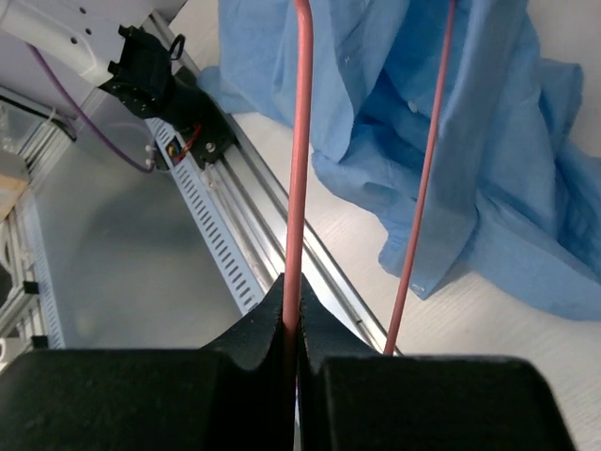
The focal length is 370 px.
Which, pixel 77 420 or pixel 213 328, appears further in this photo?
pixel 213 328

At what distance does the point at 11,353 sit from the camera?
26.29 inches

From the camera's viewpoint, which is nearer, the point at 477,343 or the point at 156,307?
the point at 477,343

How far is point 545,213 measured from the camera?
0.26 m

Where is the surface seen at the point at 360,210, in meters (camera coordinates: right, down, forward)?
(0.062, -0.018, 0.385)

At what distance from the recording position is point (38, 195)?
2.566 feet

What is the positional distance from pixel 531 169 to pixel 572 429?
0.620 feet

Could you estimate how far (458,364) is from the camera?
0.110 ft

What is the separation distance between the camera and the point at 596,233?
0.27m

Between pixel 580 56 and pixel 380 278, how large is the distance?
0.26 m

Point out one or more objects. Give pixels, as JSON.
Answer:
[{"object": "shirt", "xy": [470, 141]}, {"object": "pink hanger", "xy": [299, 151]}]

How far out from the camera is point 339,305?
37.5 cm

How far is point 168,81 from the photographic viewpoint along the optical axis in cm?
47.4

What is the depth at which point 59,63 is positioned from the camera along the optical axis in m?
0.68

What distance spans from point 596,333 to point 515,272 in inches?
2.74

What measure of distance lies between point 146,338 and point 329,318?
0.49 m

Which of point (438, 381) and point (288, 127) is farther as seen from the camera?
point (288, 127)

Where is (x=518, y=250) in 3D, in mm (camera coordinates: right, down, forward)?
(159, 16, 266)
